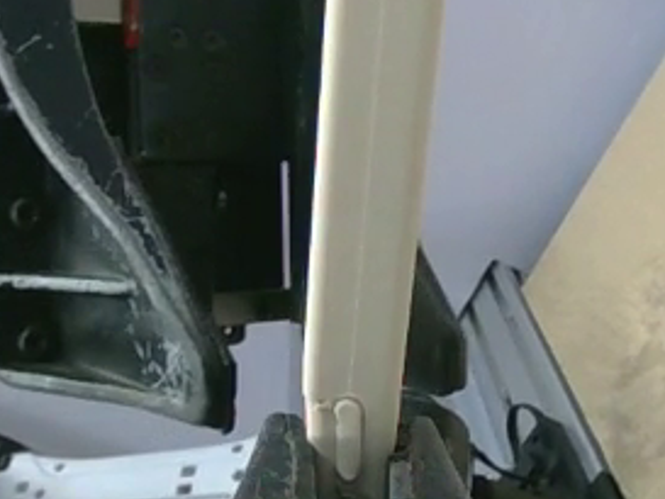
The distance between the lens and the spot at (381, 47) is 109 mm.
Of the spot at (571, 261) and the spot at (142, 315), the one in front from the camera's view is the spot at (142, 315).
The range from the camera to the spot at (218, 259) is 285 mm.
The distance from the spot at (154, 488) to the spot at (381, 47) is 444 mm.
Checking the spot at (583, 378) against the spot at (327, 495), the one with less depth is the spot at (327, 495).
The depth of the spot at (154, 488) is 520 mm.
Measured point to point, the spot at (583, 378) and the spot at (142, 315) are 445 mm apart.
